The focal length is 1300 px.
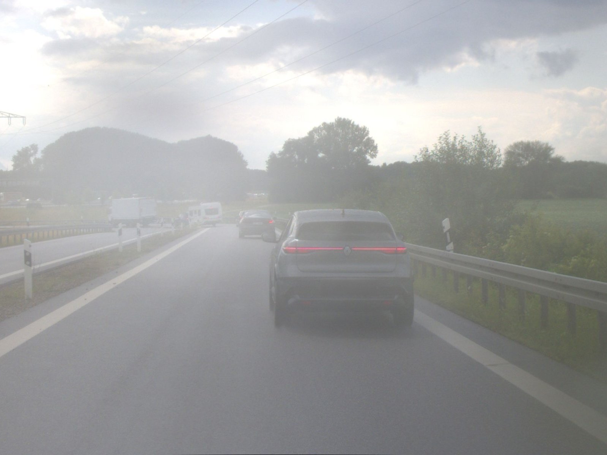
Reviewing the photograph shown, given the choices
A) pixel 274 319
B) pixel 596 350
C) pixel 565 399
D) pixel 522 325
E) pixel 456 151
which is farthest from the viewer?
pixel 456 151

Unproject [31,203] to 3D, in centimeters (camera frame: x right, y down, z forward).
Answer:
(-474, -42, 2260)

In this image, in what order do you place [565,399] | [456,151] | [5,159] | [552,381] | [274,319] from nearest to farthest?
[565,399], [552,381], [274,319], [5,159], [456,151]

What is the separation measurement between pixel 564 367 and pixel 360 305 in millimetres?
3098

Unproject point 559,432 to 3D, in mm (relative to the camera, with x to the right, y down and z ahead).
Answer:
(1756, 1394, 8957)

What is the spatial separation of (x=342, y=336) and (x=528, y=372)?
338cm

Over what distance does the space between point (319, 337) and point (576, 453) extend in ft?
23.3

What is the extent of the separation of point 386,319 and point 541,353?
6.61 feet

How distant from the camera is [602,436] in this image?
8793mm

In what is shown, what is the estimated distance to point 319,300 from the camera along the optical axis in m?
15.1

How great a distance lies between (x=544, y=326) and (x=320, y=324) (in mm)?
3192

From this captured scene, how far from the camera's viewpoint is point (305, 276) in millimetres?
15193

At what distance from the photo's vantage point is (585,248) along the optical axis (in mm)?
28343

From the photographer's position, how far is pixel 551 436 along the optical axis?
8655 mm

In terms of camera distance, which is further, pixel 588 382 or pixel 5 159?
pixel 5 159

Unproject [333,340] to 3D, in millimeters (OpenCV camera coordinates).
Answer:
(348, 1309, 15161)

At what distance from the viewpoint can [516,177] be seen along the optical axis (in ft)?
128

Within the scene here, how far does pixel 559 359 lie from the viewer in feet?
44.5

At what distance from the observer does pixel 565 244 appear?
29.3 metres

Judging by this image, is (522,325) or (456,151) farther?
(456,151)

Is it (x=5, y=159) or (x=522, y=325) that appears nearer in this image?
(x=522, y=325)

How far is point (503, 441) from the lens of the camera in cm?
854

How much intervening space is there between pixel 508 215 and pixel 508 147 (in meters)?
2.28
